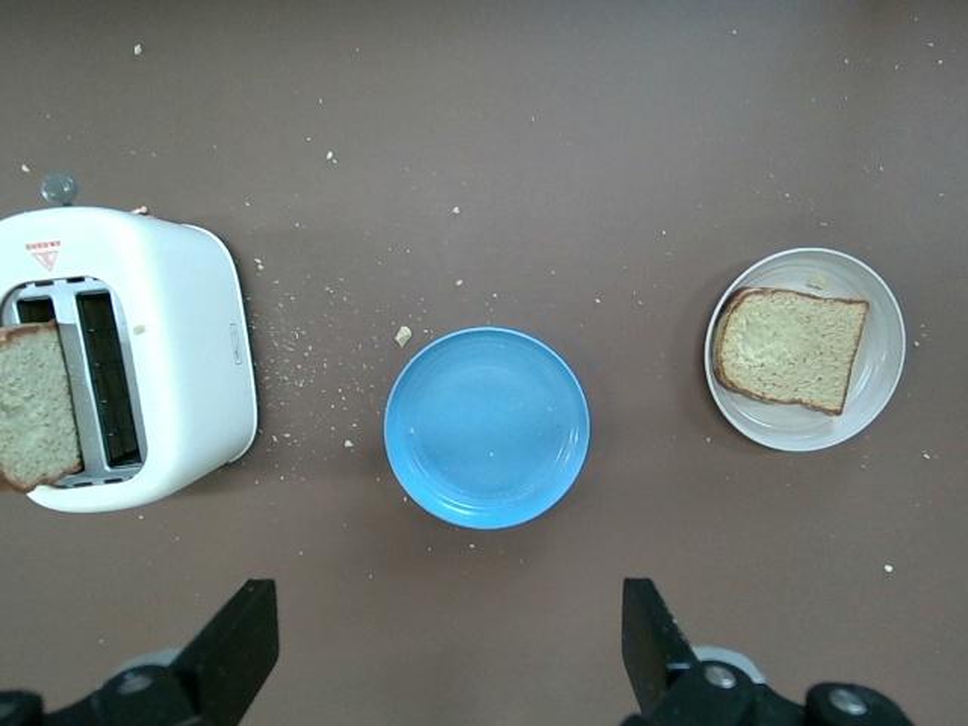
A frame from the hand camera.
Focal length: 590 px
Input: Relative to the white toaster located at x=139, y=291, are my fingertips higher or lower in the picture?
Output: lower
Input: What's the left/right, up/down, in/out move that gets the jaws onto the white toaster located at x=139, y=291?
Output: 9.3 in left; 3.8 in up; 10.0 in forward
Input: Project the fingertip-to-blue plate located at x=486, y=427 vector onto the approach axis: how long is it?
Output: 16.5 in
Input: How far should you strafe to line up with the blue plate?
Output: 0.3 in right
